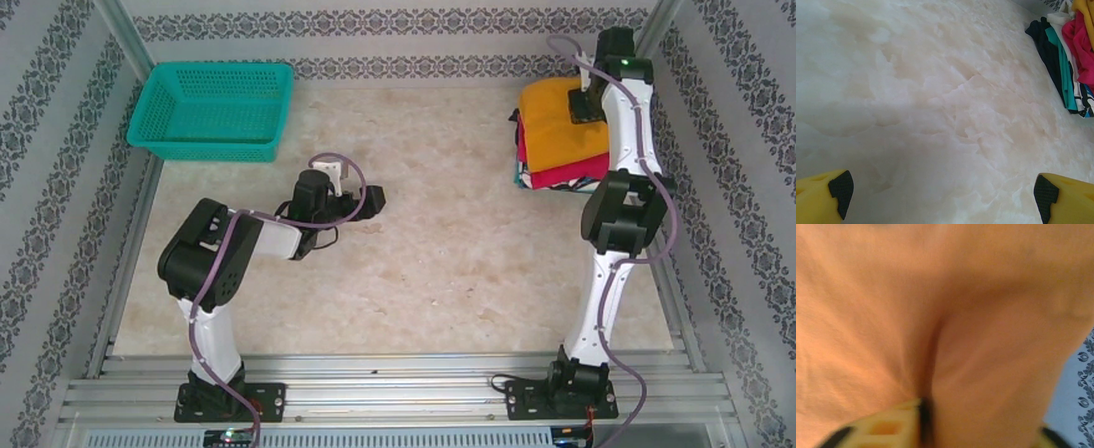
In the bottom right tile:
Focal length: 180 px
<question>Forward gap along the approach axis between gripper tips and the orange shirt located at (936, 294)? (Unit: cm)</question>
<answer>5.4</answer>
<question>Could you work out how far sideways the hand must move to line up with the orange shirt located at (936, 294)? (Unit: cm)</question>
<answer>left by 0.6</answer>
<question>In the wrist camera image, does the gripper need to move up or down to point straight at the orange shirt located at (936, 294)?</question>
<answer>up</answer>
